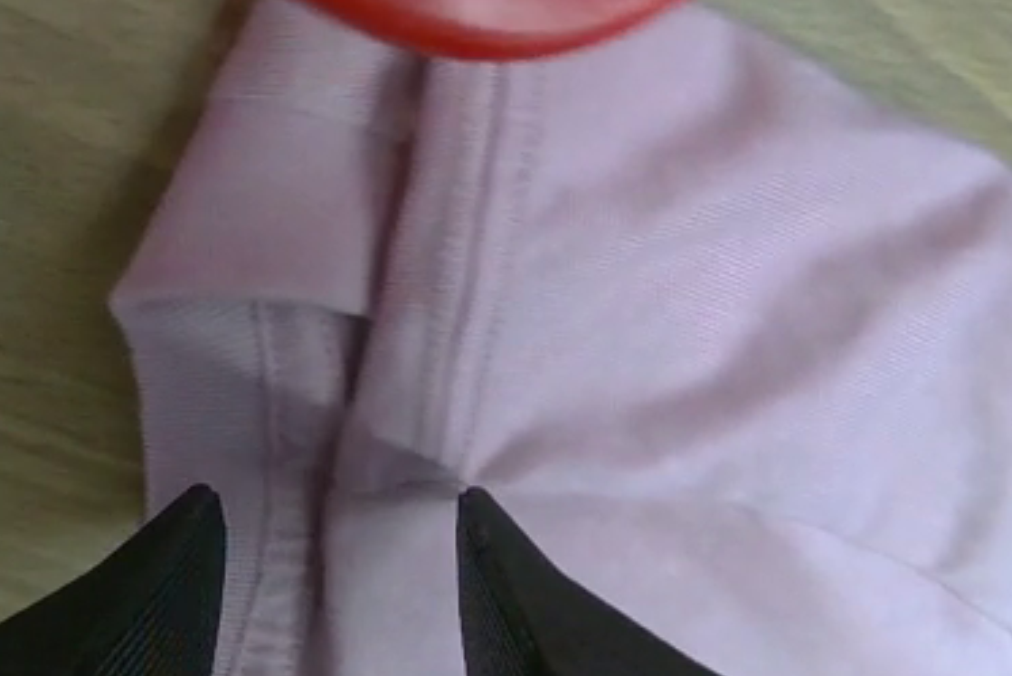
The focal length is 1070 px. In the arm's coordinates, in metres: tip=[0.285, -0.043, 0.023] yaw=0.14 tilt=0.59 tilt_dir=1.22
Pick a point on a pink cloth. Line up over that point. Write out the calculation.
Pink cloth: at (874, 422)
Where the gripper would land: (322, 494)
Offset right in the picture: about 0.092 m
Offset up in the picture: about 0.002 m
Picture right, in the arm's axes = (cos(yaw), sin(yaw)) = (cos(0.14), sin(0.14)) = (0.990, 0.140)
Picture up, in the arm's axes = (-sin(yaw), cos(yaw)) = (-0.140, 0.990)
Move = offset right * picture right + offset up * picture up = 0.092 * (0.990, 0.140) + 0.002 * (-0.140, 0.990) = (0.091, 0.015) m
Target = tip + move = (0.285, -0.043) + (0.091, 0.015) = (0.376, -0.028) m
Length of the move = sqrt(0.091^2 + 0.015^2) = 0.092 m
Lined up already (within 0.02 m)? 0.092 >= 0.02, so no
